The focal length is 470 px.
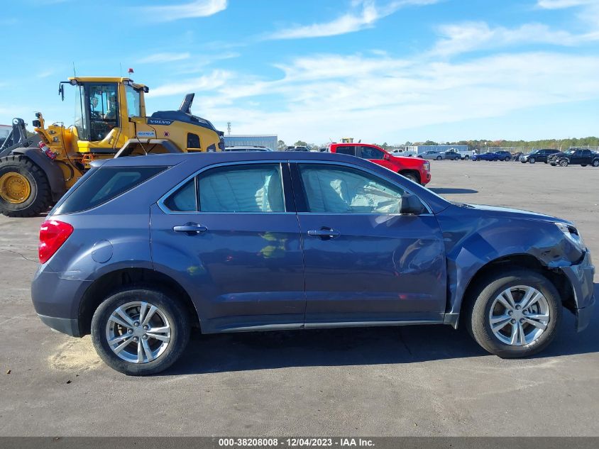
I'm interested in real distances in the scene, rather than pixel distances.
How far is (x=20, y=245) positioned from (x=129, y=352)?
6339 mm

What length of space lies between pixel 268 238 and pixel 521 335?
2.35 metres

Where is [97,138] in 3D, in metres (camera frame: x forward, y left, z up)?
(12.43, 5.33, 2.27)

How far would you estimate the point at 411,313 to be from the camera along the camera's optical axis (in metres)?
4.01

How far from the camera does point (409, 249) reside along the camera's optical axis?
3.91 meters

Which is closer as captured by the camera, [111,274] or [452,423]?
[452,423]

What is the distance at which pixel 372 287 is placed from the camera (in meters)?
3.90

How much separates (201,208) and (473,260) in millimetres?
2310

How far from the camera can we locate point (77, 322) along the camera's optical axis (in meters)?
3.84

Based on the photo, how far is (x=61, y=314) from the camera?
381 centimetres

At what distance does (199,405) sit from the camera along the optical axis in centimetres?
343

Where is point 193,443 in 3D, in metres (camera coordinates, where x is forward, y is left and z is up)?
(2.99, 0.67, -1.39)

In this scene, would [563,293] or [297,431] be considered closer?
[297,431]

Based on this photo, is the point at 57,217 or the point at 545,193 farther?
the point at 545,193

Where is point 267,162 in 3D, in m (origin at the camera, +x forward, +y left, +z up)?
(4.07, 0.28, 0.54)

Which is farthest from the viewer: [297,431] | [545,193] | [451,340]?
[545,193]

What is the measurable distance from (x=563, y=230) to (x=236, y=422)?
3208 mm

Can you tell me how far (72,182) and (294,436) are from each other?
39.1 ft

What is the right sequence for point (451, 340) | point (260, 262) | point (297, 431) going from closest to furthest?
point (297, 431) < point (260, 262) < point (451, 340)

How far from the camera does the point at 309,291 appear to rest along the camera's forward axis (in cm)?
386

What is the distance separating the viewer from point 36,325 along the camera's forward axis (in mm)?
4951

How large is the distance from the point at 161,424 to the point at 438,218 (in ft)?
8.76

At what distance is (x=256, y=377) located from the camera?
385 centimetres
